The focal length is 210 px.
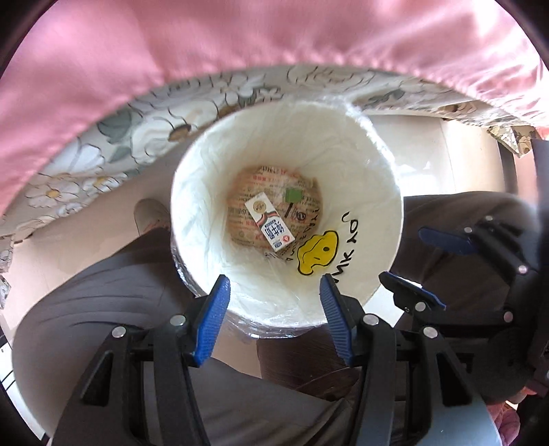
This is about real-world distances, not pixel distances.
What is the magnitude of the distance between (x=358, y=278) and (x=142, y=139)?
0.272 m

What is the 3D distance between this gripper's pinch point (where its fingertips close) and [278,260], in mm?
253

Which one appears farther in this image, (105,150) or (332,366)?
(332,366)

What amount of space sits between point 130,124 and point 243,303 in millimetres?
210

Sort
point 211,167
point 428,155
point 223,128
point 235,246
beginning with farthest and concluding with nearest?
point 428,155, point 235,246, point 211,167, point 223,128

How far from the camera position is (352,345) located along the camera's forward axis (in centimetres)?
6.7

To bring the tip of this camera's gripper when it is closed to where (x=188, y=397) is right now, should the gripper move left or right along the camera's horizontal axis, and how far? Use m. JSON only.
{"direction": "left", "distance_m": 0.025}

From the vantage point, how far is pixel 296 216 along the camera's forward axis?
0.434 meters

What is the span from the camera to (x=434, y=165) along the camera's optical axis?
62.6 centimetres

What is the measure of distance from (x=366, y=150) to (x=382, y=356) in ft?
0.616

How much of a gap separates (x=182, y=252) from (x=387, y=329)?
18.9 centimetres

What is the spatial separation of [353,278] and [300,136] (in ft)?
0.623

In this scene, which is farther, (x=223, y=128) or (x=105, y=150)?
(x=223, y=128)

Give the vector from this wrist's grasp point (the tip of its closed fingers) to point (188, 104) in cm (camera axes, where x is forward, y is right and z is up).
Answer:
(0.9, -7.2, 13.6)

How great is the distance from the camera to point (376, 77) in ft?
0.402

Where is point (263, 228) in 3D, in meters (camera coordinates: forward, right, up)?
(0.424, -0.028, -0.001)

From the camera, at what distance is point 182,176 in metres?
0.198

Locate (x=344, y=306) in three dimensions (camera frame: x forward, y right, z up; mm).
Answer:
(86, 30, -35)

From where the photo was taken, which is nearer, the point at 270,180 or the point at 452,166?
the point at 270,180

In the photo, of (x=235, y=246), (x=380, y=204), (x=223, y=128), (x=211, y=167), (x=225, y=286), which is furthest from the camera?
(x=235, y=246)

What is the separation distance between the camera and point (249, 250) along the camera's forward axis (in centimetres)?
40.0

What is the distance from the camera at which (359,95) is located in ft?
0.551

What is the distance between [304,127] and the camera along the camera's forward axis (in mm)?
217

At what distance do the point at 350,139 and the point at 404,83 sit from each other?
0.083 metres

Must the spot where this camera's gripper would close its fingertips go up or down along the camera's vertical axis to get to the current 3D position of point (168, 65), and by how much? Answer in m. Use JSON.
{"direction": "up", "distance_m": 0.107}

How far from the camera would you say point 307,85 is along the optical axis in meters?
0.143

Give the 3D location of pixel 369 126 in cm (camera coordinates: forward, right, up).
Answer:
(17.2, 8.9, 9.7)
